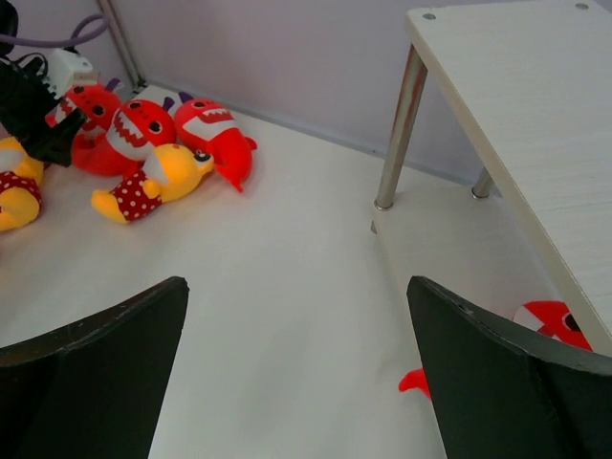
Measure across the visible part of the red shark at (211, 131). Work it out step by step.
True size: about 17.4 cm
Edges: (181, 106), (252, 166)
Apparent size = sqrt((252 - 181)^2 + (166 - 106)^2) = 93 px
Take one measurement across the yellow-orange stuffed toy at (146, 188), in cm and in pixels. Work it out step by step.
True size: about 18.4 cm
Edges: (107, 216), (198, 152)
Apparent size = sqrt((198 - 107)^2 + (216 - 152)^2) = 111 px
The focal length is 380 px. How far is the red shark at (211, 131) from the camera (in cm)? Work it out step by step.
Distance = focal length * true size / apparent size = 380 * 17.4 / 93 = 71.1 cm
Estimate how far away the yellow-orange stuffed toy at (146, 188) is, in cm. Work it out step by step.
Distance = focal length * true size / apparent size = 380 * 18.4 / 111 = 63.0 cm
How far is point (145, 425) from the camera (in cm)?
11.1
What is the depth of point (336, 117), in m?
0.765
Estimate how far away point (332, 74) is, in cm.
69.4
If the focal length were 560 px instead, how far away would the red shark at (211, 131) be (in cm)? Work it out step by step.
Distance = focal length * true size / apparent size = 560 * 17.4 / 93 = 104.8 cm
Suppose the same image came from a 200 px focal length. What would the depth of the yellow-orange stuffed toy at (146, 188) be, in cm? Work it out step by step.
Distance = focal length * true size / apparent size = 200 * 18.4 / 111 = 33.2 cm
